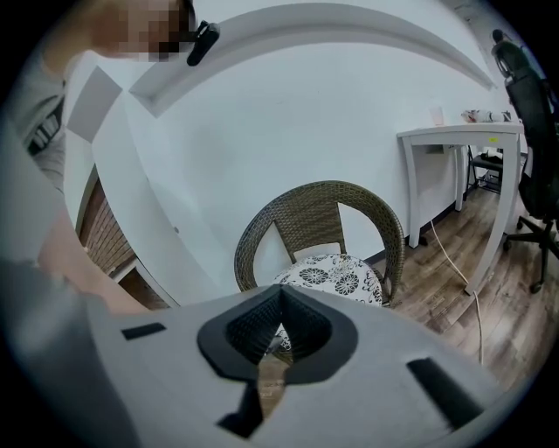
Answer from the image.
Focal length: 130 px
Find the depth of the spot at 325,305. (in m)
about 0.071m

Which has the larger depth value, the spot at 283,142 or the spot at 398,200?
the spot at 398,200

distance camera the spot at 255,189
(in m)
about 0.592m

